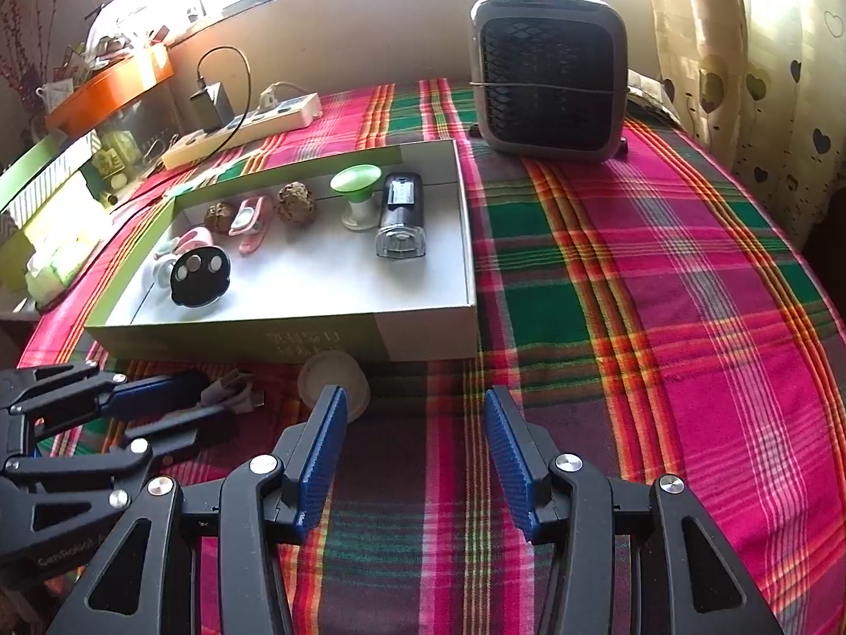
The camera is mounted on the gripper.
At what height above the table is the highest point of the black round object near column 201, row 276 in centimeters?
3.0 cm.
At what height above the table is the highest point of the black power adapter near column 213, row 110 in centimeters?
8.8 cm.
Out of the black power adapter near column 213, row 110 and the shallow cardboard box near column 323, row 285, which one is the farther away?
The black power adapter.
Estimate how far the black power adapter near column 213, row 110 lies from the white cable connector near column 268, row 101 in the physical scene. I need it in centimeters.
8.2 cm.
